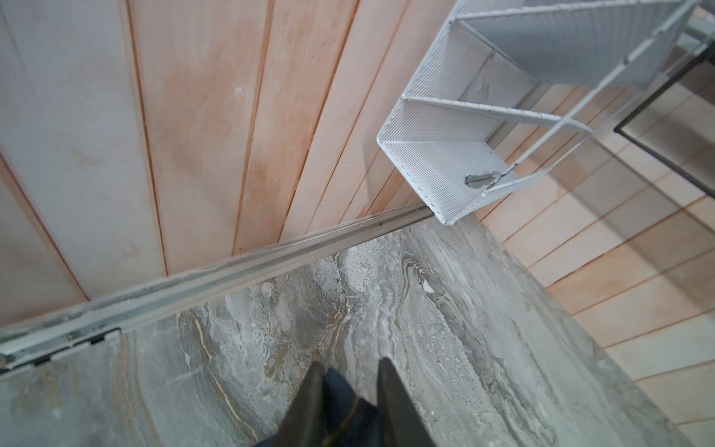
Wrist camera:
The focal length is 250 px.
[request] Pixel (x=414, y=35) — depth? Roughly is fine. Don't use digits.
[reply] Twenty-four centimetres.
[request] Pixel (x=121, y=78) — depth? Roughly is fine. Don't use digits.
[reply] Fourteen centimetres.
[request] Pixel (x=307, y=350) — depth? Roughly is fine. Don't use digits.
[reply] Twenty-five centimetres.
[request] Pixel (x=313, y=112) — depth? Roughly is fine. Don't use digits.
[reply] Twenty-four centimetres.
